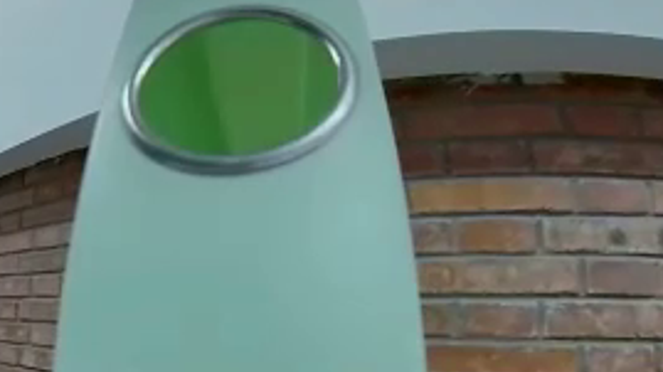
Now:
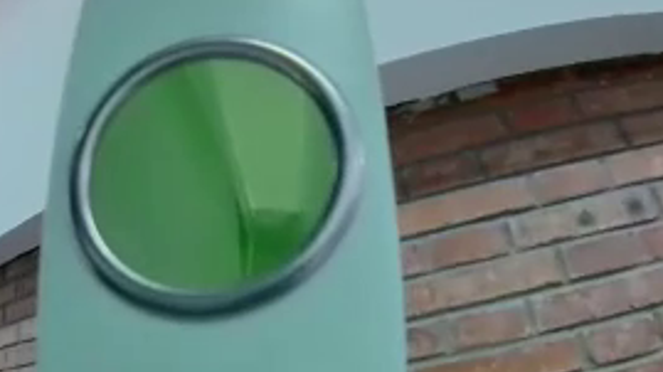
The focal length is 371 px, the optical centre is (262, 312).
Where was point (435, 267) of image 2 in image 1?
[460, 249]
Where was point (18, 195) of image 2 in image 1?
[47, 102]
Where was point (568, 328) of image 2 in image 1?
[572, 339]
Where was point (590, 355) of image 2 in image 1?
[585, 370]
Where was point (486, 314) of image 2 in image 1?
[498, 306]
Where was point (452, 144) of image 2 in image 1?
[505, 127]
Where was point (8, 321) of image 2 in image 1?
[24, 226]
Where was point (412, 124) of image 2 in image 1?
[469, 96]
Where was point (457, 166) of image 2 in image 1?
[505, 152]
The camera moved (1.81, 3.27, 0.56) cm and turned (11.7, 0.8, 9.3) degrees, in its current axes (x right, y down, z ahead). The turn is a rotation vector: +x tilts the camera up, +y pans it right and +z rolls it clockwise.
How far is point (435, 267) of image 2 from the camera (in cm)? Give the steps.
Same point in image 1: (460, 249)
Lens distortion: too large to triangulate
Depth by eye ~ 49.1 cm
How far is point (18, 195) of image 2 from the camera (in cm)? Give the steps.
Same point in image 1: (47, 102)
Lens distortion: too large to triangulate
Depth by eye ~ 64.9 cm
